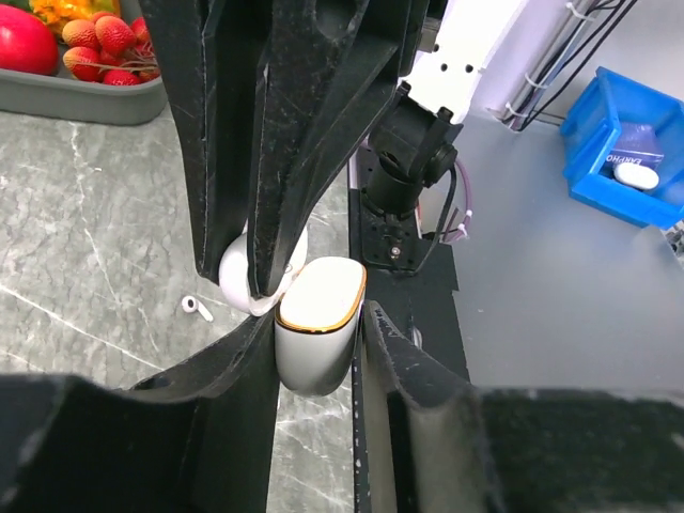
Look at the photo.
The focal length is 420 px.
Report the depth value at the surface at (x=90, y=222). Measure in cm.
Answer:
40.8
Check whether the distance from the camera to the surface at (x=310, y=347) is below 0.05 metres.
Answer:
no
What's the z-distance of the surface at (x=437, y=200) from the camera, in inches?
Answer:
21.9
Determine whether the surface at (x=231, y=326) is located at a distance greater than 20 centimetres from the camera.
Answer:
yes
